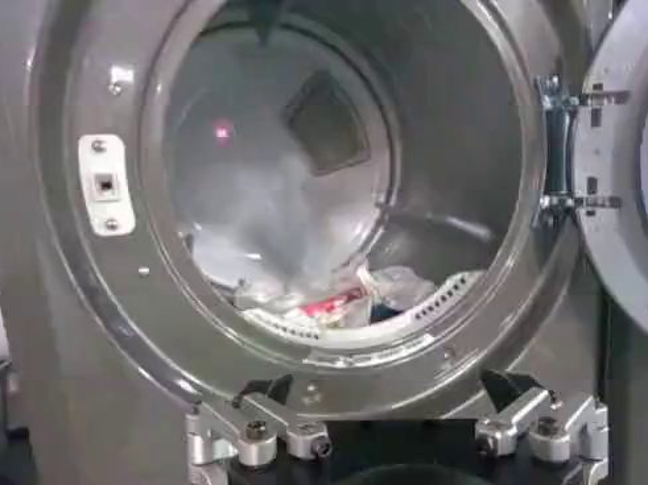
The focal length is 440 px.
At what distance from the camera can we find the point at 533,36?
18.3cm

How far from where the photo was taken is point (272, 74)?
0.209m

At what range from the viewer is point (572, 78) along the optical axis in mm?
184

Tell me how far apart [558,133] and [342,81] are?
0.104 metres

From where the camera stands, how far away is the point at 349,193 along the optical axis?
22.4 cm

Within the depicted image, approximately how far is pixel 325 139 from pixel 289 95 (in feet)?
0.088

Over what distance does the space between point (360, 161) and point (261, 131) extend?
5.1 centimetres

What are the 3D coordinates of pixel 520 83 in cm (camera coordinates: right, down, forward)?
(8.8, -7.1, 18.7)

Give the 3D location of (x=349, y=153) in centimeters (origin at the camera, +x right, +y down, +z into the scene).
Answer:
(1.3, -4.5, 22.2)

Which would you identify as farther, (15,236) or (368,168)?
(368,168)

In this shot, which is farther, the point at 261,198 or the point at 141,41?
the point at 261,198

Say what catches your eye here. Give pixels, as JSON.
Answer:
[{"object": "clothes", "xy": [335, 302]}]

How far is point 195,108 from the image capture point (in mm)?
206

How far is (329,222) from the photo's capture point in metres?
0.222

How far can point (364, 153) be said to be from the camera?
222mm

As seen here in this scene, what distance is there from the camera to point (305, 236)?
0.723 feet

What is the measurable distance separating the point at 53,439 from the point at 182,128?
0.443 ft
